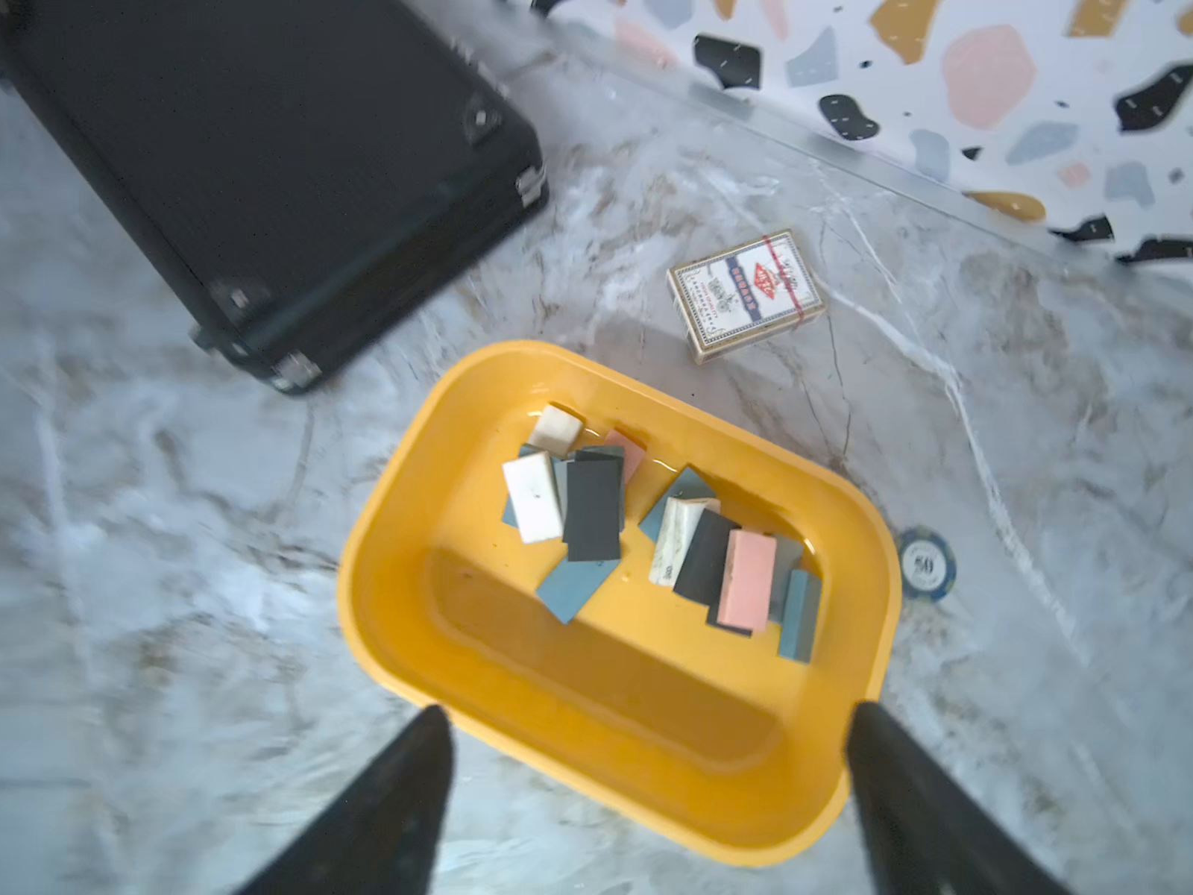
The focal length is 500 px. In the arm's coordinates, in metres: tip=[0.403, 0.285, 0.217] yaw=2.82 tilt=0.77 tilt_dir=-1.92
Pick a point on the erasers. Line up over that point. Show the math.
Erasers: pixel (593, 508)
Going straight down, the gripper lands at: (647, 656)
Error right in the picture ≈ -0.029 m
Error up in the picture ≈ 0.067 m
Picture right, in the arm's axes = (cos(yaw), sin(yaw)) = (cos(2.82), sin(2.82)) = (-0.949, 0.316)
Picture up, in the arm's axes = (-sin(yaw), cos(yaw)) = (-0.316, -0.949)
Move = error right × picture right + error up × picture up = -0.029 × (-0.949, 0.316) + 0.067 × (-0.316, -0.949) = (0.006, -0.073) m
New position = tip + move = (0.403, 0.285) + (0.006, -0.073) = (0.409, 0.212) m
Length of the move = √(0.006² + (-0.073)²) = 0.073 m
Lined up to begin with (within 0.02 m)? 0.073 ≥ 0.02, so no
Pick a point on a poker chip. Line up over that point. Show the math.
Poker chip: pixel (927, 564)
Going straight down, the gripper lands at: (647, 656)
Error right in the picture ≈ 0.165 m
Error up in the picture ≈ 0.049 m
Picture right, in the arm's axes = (cos(yaw), sin(yaw)) = (cos(2.82), sin(2.82)) = (-0.949, 0.316)
Picture up, in the arm's axes = (-sin(yaw), cos(yaw)) = (-0.316, -0.949)
Move = error right × picture right + error up × picture up = 0.165 × (-0.949, 0.316) + 0.049 × (-0.316, -0.949) = (-0.172, 0.006) m
New position = tip + move = (0.403, 0.285) + (-0.172, 0.006) = (0.231, 0.291) m
Length of the move = √((-0.172)² + 0.006²) = 0.172 m
Lined up to begin with (within 0.02 m)? 0.172 ≥ 0.02, so no
